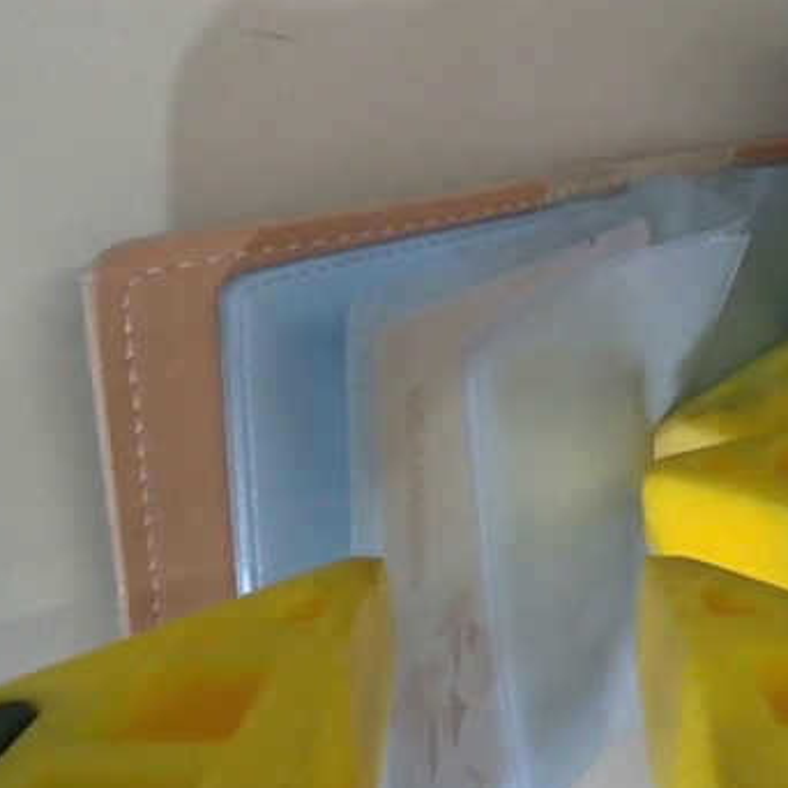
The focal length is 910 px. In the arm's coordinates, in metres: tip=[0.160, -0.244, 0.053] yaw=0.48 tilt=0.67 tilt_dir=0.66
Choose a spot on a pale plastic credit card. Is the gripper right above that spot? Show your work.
Pale plastic credit card: pixel (418, 524)
Spot straight below the gripper: (385, 492)
Offset right in the picture ≈ 0.004 m
Offset up in the picture ≈ -0.007 m
Picture right, in the arm's axes = (cos(yaw), sin(yaw)) = (cos(0.48), sin(0.48)) = (0.887, 0.462)
Picture up, in the arm's axes = (-sin(yaw), cos(yaw)) = (-0.462, 0.887)
Move = offset right · picture right + offset up · picture up = 0.004 · (0.887, 0.462) + (-0.007) · (-0.462, 0.887) = (0.007, -0.004) m
Goal = tip + move = (0.160, -0.244) + (0.007, -0.004) = (0.167, -0.248) m
Length of the move = √(0.007² + (-0.004)²) = 0.008 m
Lined up (within 0.02 m)? 0.008 < 0.02, so yes
